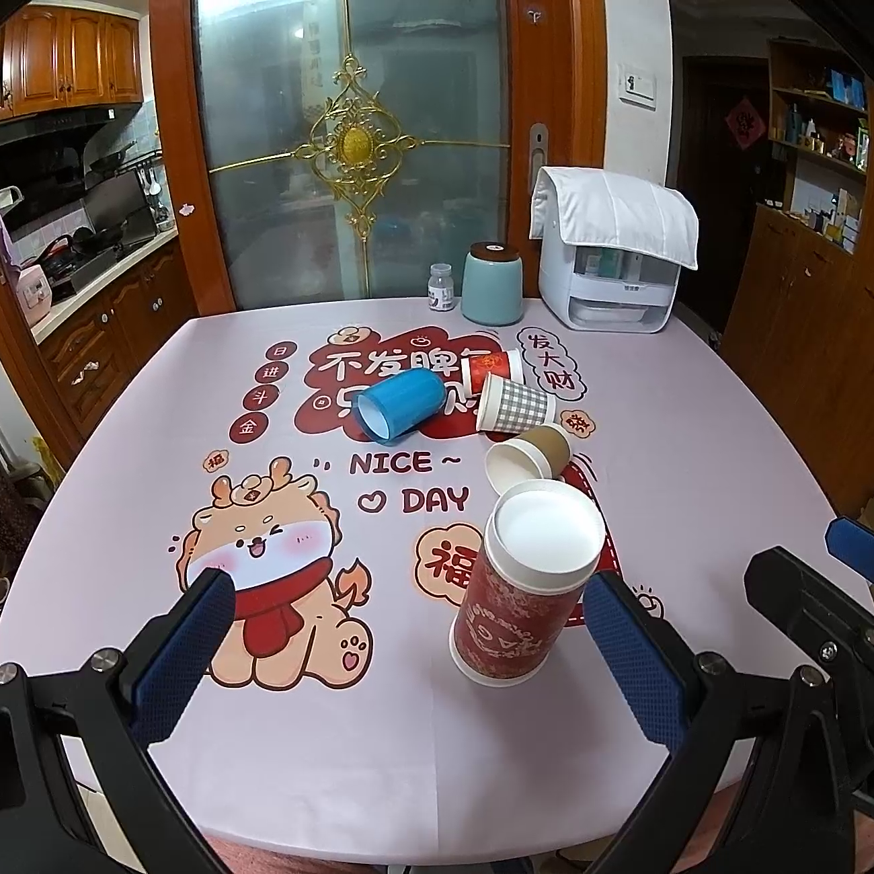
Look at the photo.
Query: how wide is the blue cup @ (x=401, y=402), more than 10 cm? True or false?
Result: false
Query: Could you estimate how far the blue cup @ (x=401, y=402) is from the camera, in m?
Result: 0.479
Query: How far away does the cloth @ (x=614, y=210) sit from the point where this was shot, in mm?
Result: 527
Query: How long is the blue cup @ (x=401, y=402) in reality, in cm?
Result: 11.5
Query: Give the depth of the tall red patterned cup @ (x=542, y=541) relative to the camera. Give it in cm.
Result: 20.2
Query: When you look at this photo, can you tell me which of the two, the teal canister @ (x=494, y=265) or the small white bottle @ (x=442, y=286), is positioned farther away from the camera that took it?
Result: small white bottle
